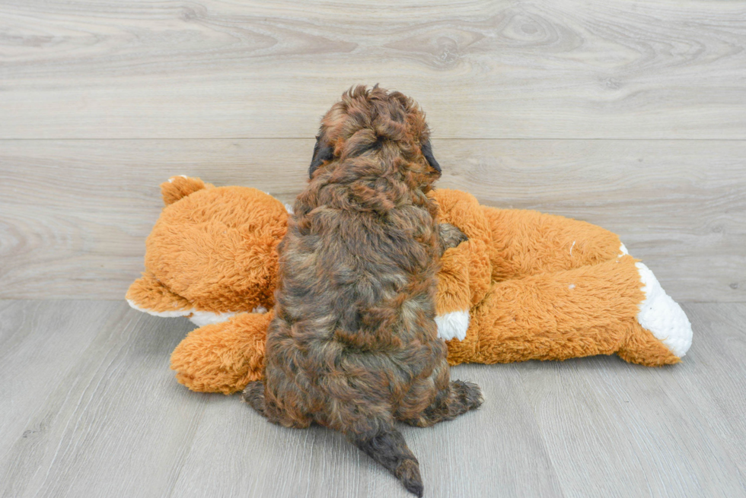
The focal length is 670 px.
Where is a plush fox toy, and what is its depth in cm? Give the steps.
Location: (473, 298)
Edge pixels: (146, 271), (683, 313)
Span in the image = sqrt((683 - 146)^2 + (313 - 271)^2) = 539 px
Actual span ≈ 51.0 cm
Depth = focal length * actual span / span in the image = 670 * 51.0 / 539 = 63.4 cm
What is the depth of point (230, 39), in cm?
66.8
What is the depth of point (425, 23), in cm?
66.2
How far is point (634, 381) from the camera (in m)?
0.632
